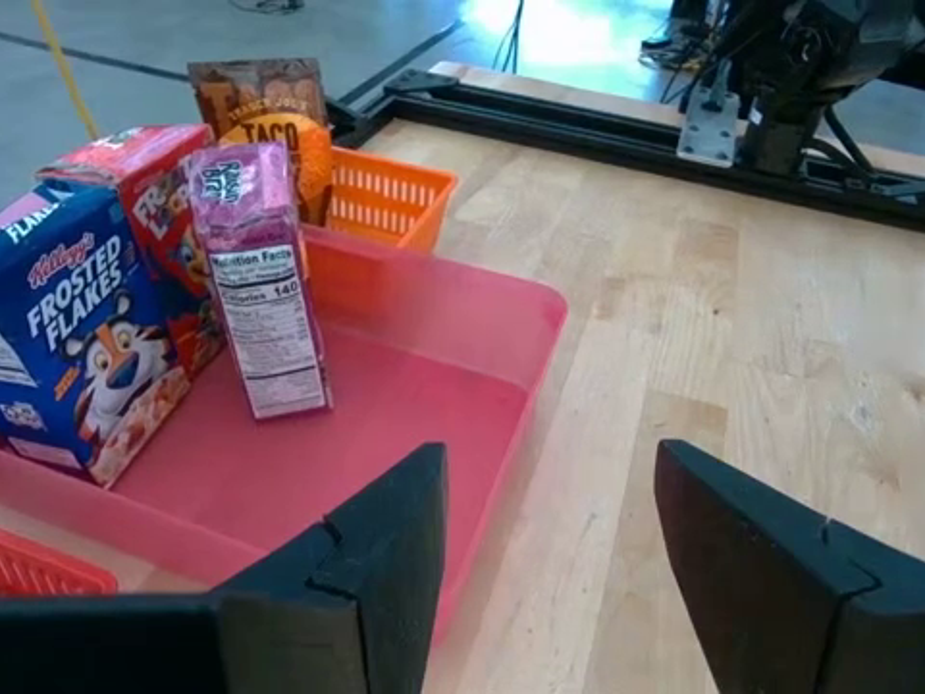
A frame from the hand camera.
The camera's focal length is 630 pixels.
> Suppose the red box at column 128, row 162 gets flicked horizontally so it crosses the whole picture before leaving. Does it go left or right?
right
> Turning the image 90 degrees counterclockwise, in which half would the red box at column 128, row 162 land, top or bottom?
bottom
